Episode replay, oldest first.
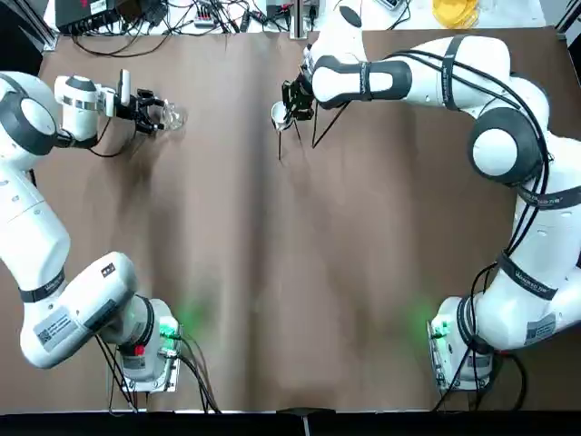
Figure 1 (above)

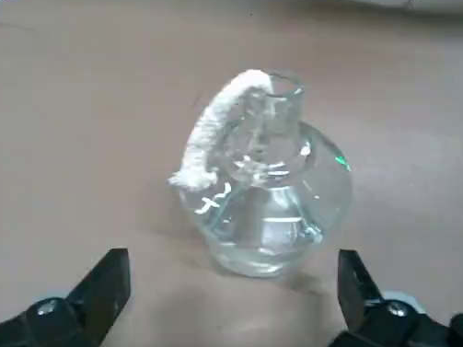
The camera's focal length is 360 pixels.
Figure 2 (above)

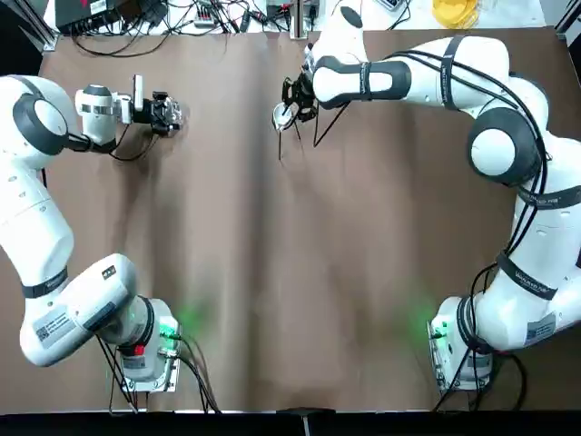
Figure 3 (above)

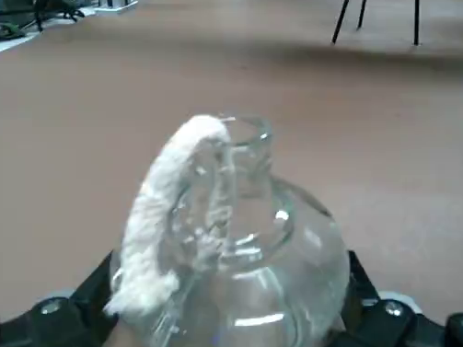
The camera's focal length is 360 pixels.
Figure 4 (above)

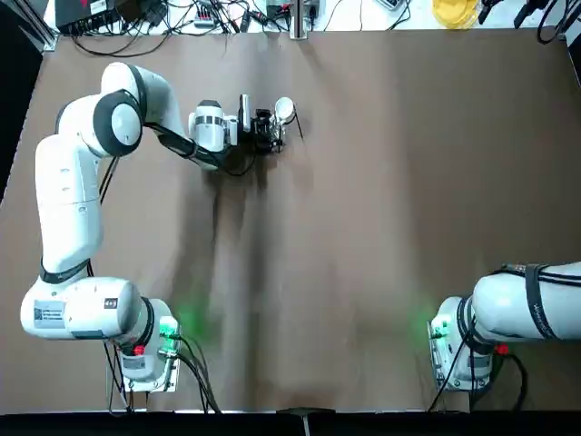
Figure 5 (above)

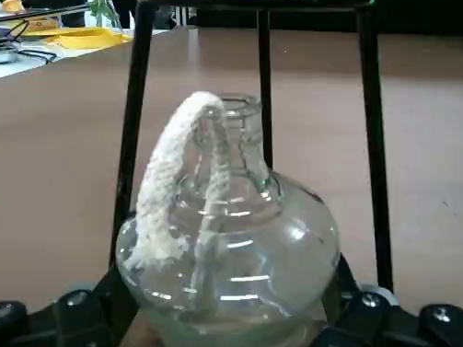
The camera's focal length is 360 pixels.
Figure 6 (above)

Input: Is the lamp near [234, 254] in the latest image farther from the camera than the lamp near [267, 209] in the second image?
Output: Nope
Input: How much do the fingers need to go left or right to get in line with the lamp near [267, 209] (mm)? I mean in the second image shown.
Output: 14mm to the right
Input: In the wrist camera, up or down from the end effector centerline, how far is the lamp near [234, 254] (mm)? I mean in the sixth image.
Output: 18mm up
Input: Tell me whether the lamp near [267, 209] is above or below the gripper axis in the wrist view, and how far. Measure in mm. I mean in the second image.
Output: 19mm up
